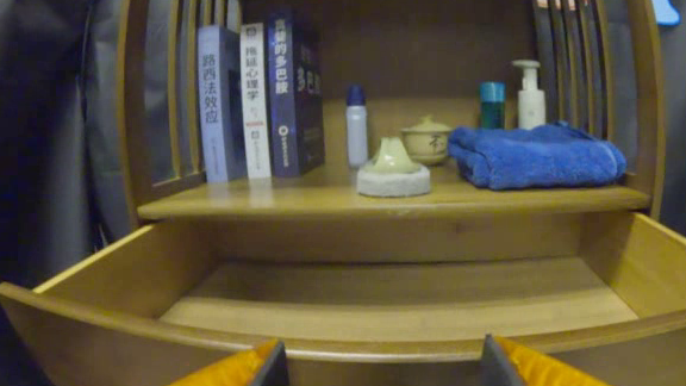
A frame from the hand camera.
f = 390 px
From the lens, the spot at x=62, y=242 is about 0.60 meters away.
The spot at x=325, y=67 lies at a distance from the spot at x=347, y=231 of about 0.36 meters.
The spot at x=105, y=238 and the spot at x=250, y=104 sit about 0.48 meters from each other.
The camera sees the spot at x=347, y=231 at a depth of 0.47 meters.
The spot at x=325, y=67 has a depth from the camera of 0.66 meters.
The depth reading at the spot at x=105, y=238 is 0.70 meters.
